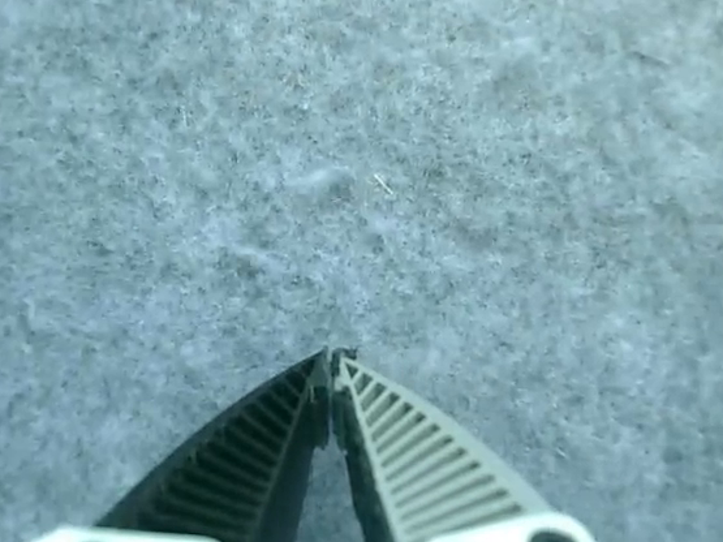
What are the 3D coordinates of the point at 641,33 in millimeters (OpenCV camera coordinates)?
(67, -57, 142)

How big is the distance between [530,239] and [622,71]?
4.6 cm

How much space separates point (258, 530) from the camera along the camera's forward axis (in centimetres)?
8.2

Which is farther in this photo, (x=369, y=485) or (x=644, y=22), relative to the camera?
(x=644, y=22)

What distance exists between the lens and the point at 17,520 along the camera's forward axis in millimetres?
139

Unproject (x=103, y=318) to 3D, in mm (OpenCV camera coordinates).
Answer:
(-62, 11, 142)

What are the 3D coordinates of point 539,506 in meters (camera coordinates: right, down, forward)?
(0.025, 0.033, 0.082)

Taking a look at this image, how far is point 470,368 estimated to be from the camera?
0.448 feet

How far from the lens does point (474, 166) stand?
14.1cm

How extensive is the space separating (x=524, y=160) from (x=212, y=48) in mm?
82

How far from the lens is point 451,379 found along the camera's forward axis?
13.7cm

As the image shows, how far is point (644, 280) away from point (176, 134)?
117 millimetres

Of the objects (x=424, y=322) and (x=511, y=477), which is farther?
(x=424, y=322)

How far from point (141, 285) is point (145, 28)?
0.214ft

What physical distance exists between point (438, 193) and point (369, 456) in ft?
0.224

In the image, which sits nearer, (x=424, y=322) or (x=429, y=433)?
(x=429, y=433)

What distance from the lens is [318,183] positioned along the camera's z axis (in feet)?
0.467

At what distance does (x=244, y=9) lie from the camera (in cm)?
14.8

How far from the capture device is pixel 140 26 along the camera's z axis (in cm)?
14.9

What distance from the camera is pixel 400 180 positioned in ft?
0.464

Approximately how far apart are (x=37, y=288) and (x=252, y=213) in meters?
0.056
